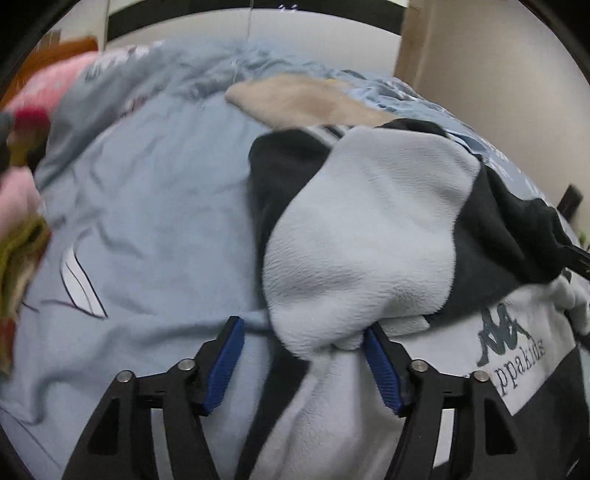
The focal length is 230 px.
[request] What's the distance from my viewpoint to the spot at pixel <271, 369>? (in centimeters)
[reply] Around 11.4 centimeters.
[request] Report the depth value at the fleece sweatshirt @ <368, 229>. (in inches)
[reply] Around 4.8 inches.
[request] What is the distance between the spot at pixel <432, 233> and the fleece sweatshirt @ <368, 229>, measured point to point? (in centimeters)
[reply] Around 5.2 centimeters.
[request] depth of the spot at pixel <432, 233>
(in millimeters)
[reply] Around 133 millimeters.
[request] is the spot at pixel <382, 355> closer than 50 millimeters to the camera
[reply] No.
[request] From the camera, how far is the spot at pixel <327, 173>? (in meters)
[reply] Around 0.142 meters.
